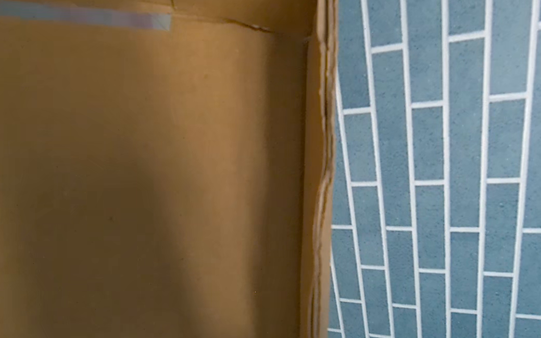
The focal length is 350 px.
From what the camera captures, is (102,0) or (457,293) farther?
(457,293)

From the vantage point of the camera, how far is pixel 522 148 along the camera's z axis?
0.365 m

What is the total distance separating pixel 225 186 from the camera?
112 millimetres

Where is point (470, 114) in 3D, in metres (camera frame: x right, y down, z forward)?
(0.227, -0.057, 0.376)

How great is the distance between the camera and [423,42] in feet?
1.226

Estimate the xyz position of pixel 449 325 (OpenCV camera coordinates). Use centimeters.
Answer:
(26.5, 21.5, 48.2)

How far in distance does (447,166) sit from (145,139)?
0.388 metres

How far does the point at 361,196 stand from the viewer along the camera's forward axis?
0.468 meters

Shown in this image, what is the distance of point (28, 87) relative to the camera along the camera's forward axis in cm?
11.4

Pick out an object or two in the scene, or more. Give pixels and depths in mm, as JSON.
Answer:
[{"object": "box", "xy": [47, 182], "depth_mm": 114}]

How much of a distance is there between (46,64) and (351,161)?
15.11 inches

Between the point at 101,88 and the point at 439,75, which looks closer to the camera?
the point at 101,88

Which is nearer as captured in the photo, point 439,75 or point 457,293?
point 439,75

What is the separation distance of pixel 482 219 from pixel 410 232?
9.0 centimetres

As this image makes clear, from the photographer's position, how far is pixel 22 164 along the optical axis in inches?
4.49

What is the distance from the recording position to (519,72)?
343 mm

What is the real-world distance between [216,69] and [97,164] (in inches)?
1.78

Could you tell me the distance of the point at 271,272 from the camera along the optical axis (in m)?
0.105
